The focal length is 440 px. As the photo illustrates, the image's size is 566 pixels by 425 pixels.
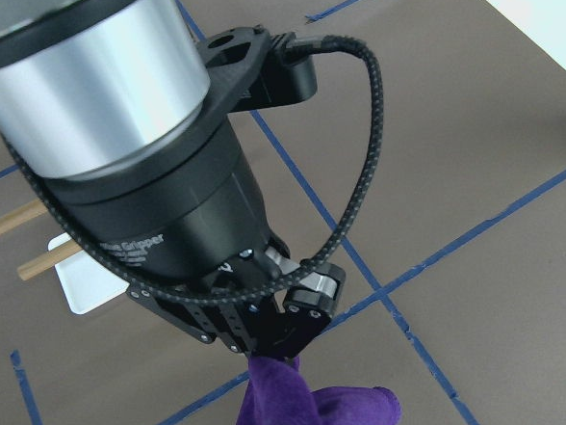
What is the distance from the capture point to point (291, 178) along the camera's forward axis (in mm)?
581

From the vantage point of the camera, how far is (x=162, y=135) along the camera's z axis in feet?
0.49

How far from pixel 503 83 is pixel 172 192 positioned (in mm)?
606

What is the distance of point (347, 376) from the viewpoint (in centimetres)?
48.0

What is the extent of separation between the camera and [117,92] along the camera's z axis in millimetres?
137

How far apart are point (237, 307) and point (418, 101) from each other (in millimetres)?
513

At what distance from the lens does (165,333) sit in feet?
1.66

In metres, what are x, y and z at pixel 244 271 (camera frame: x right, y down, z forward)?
(-0.016, 0.024, 0.184)

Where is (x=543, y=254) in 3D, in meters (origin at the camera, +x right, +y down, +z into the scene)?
(0.304, 0.050, 0.524)

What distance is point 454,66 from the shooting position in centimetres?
64.2

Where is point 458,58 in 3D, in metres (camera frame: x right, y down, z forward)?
(0.253, -0.222, 0.647)

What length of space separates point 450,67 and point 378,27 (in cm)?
12.5

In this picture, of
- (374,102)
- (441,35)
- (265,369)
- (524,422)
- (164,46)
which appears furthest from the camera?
(441,35)

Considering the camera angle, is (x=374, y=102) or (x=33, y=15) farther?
(x=374, y=102)

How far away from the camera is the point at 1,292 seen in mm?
538

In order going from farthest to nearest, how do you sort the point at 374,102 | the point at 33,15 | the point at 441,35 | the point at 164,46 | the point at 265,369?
1. the point at 441,35
2. the point at 265,369
3. the point at 374,102
4. the point at 164,46
5. the point at 33,15

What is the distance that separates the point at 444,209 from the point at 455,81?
201 mm

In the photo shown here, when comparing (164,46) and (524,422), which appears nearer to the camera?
(164,46)

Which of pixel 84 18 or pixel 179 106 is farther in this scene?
pixel 179 106

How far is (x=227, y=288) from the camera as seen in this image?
0.605 feet

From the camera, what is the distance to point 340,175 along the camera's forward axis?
22.82 inches

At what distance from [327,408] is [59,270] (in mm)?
451

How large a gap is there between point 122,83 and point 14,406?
495 millimetres
